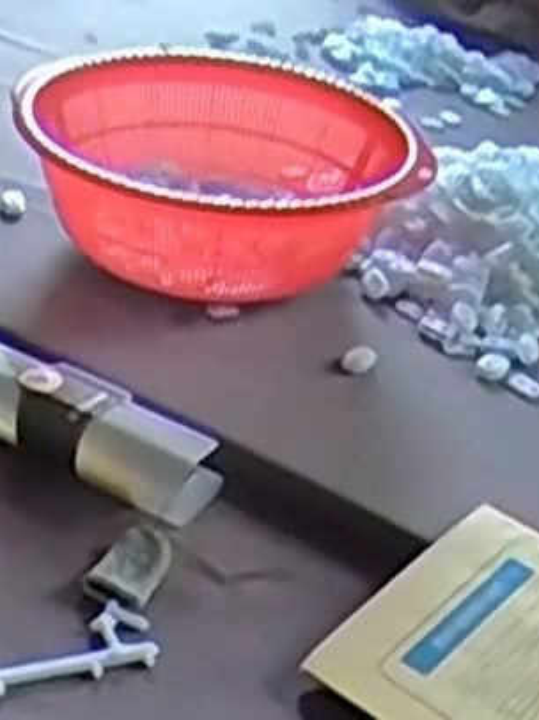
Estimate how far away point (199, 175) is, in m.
0.768
